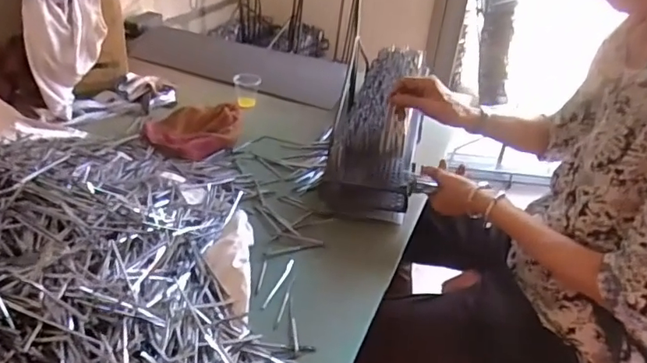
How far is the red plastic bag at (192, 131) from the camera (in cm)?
108.3
